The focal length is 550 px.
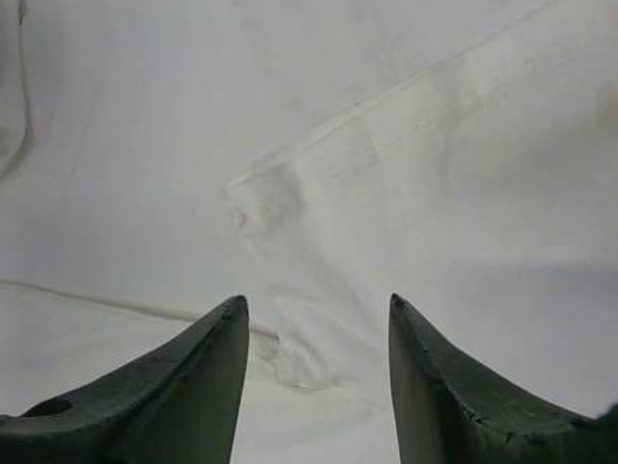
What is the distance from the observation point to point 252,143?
255 millimetres

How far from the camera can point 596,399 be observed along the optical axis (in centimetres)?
19.8

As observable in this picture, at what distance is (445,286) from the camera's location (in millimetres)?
220

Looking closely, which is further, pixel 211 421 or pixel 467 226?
pixel 467 226

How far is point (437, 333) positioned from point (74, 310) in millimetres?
290

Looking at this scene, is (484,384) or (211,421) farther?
(211,421)

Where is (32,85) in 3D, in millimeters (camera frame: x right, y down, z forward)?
(-162, -86, 327)

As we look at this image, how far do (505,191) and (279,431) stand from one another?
16.7cm

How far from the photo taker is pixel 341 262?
24.3cm

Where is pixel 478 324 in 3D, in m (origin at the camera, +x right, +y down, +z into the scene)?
(0.068, 0.037, 0.216)

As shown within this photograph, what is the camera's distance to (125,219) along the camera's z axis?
0.307 metres

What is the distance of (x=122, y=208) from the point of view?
0.306 meters

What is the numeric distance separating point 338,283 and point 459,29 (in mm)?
116

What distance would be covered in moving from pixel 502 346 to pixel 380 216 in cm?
7.2

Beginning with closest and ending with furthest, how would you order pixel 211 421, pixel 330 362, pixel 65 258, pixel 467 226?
pixel 211 421 < pixel 467 226 < pixel 330 362 < pixel 65 258

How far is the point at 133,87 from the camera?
0.286 metres

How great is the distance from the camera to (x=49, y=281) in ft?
1.156

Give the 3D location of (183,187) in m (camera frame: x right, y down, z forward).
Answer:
(-0.063, -0.022, 0.281)

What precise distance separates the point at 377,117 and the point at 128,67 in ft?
0.464

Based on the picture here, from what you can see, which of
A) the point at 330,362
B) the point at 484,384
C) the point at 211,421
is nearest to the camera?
the point at 484,384

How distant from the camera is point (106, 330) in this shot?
33.3 centimetres

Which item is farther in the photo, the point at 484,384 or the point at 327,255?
the point at 327,255

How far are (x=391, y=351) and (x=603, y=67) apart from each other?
4.87 inches
